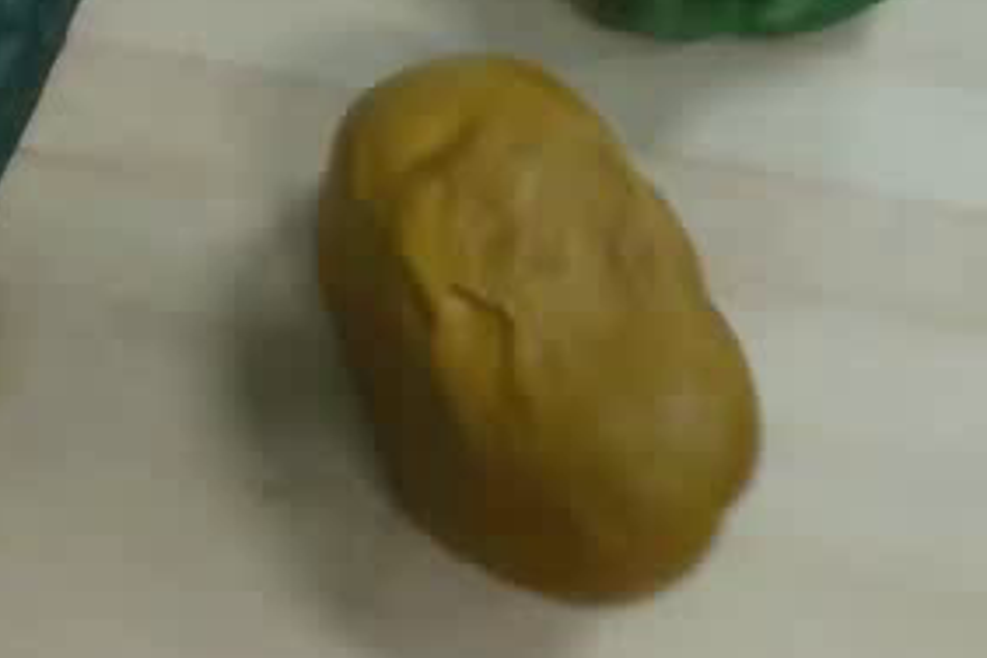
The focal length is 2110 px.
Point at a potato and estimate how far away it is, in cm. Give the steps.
Position in the image: (554, 383)
Edge pixels: (407, 75), (646, 589)
Apparent size = sqrt((646 - 407)^2 + (589 - 75)^2) = 567 px
True size ≈ 8.9 cm
Depth = focal length * true size / apparent size = 2110 * 8.9 / 567 = 33.1 cm
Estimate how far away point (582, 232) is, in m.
0.32
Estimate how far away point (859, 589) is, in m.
0.37
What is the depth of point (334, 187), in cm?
33.8
